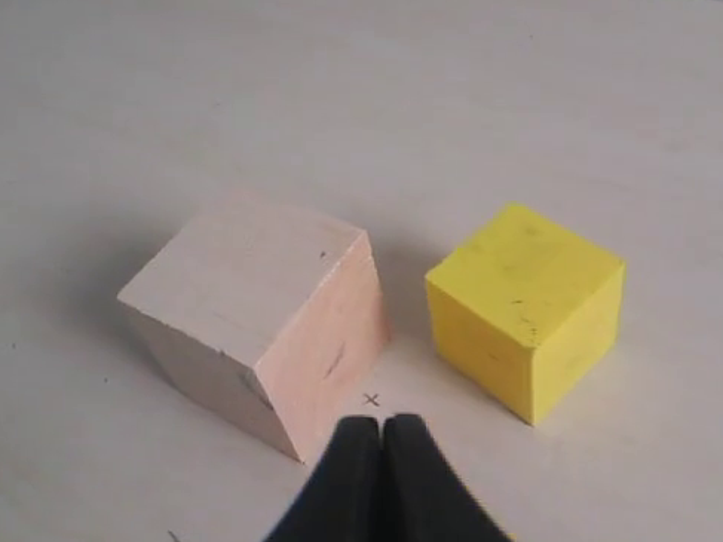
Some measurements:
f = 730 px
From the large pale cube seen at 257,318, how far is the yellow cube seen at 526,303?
Best guess: 110 mm.
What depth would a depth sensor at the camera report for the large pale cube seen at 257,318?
Estimated at 293 mm.
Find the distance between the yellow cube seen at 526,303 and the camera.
I'd estimate 300 mm.
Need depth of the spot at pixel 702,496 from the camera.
I'd say 305 mm.
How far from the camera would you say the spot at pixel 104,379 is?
That's 389 mm.
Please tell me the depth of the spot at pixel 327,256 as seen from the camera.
I'd estimate 310 mm.
